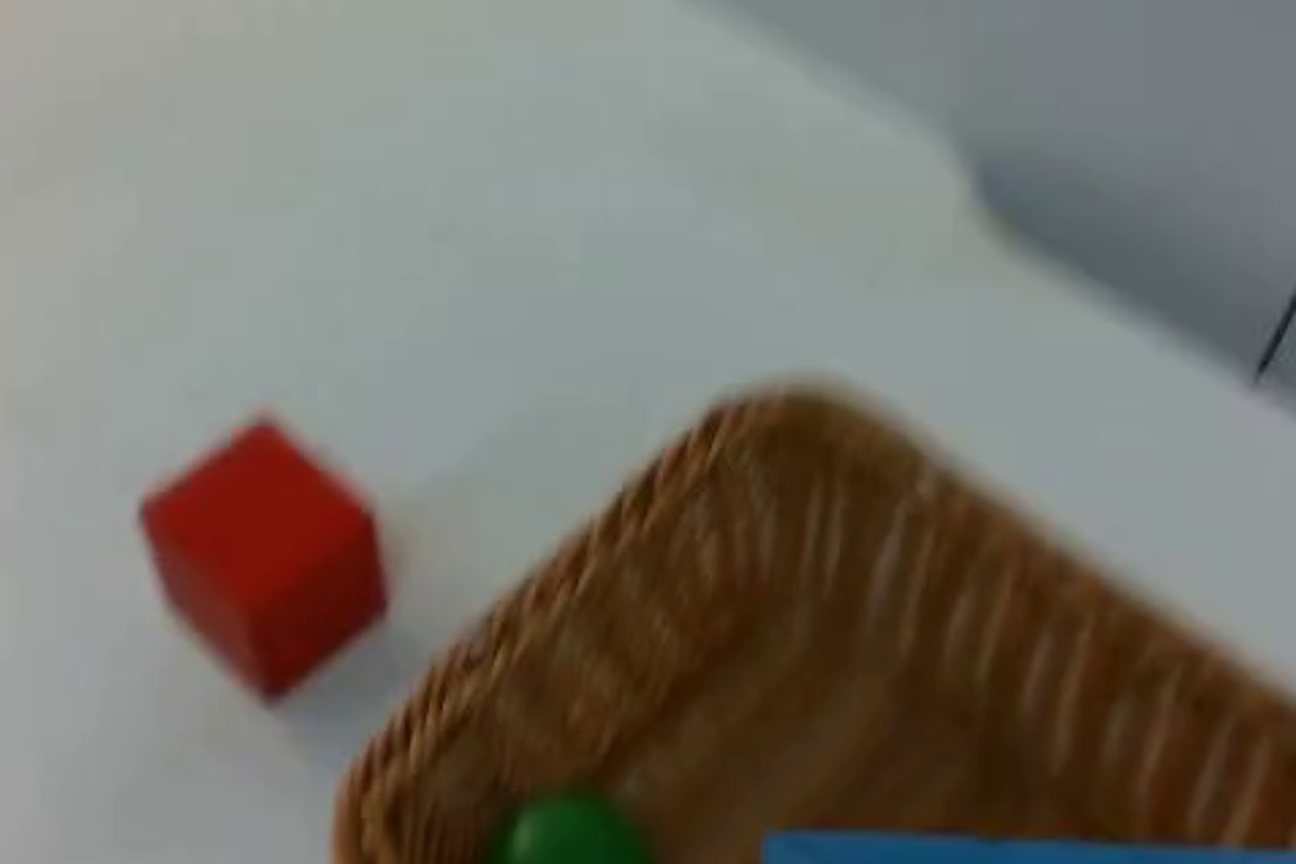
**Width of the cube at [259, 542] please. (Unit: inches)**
about 2.4 in

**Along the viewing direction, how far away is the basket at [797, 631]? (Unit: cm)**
about 48.1 cm

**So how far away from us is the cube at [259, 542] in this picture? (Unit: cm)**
about 44.8 cm

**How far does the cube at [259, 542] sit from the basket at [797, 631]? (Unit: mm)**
about 156 mm

